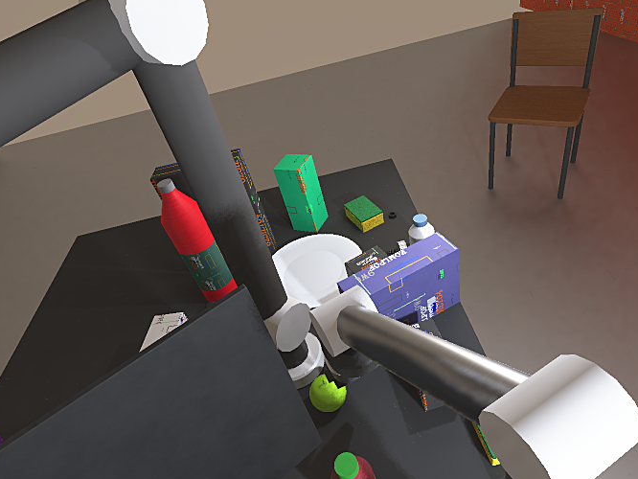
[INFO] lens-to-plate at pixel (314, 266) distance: 1052 mm
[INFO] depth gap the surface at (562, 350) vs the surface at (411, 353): 1337 mm
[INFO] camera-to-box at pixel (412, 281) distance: 773 mm
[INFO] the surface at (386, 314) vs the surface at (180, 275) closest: the surface at (386, 314)
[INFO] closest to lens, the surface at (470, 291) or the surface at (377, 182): the surface at (377, 182)
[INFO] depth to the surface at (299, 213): 1138 mm
